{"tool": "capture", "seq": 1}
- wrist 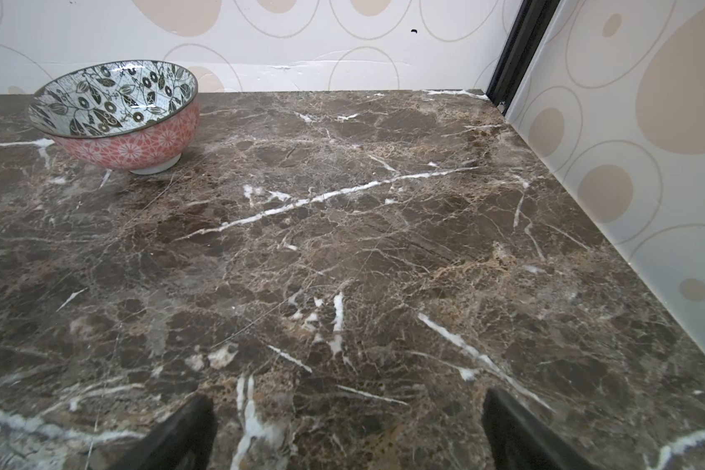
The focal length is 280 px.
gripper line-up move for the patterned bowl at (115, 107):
Left by 22.1 cm, up by 8.1 cm
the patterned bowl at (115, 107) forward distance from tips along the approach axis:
22.3 cm
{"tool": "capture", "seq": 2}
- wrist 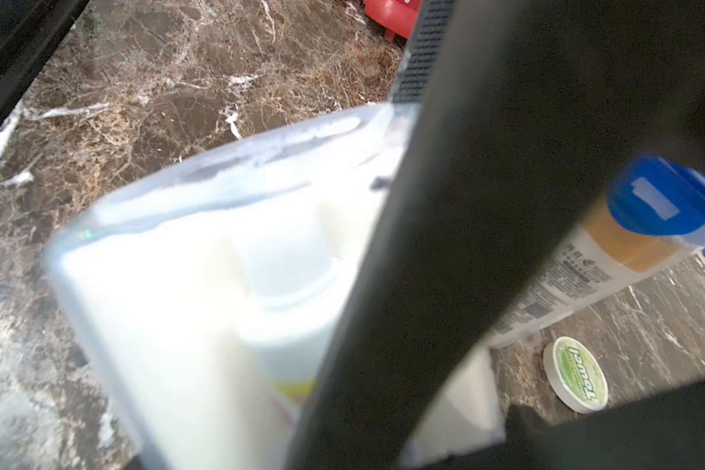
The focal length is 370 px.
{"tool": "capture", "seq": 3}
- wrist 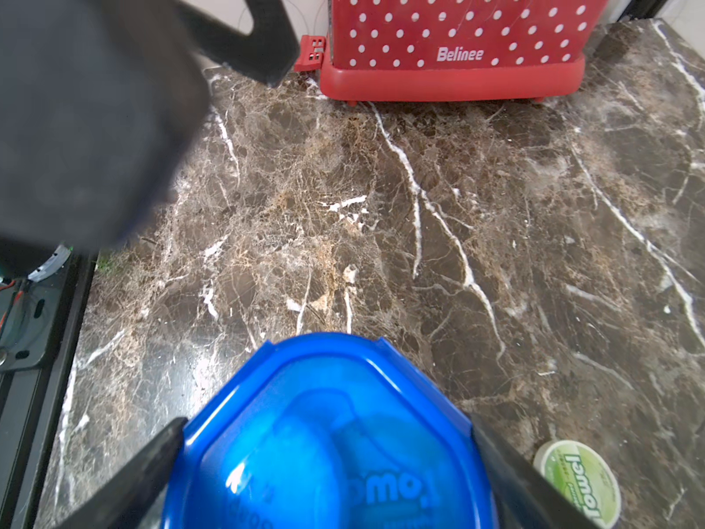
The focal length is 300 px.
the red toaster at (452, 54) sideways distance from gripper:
Right by 12.1 cm
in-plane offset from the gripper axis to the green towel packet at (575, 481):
Right by 15.7 cm, down by 11.2 cm
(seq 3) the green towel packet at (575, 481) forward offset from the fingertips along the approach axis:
4.8 cm
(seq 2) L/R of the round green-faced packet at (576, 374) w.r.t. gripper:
Right
